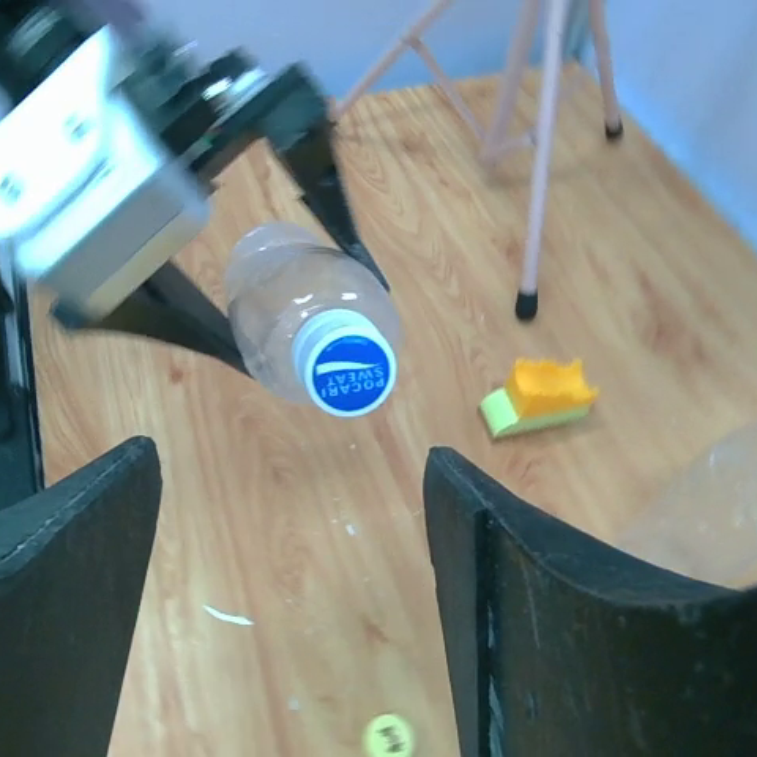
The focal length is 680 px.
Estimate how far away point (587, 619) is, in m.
0.059
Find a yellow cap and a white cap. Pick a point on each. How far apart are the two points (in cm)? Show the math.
Yellow cap: pixel (385, 724), depth: about 42.1 cm
White cap: pixel (344, 355), depth: about 20.5 cm
Difference across the image: about 22.7 cm
Depth difference = 42.1 - 20.5 = 21.6 cm
Total distance = sqrt(difference across the image^2 + depth difference^2) = sqrt(22.7^2 + 21.6^2) = 31.3 cm
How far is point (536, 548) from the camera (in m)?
0.085
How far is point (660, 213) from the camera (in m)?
0.710
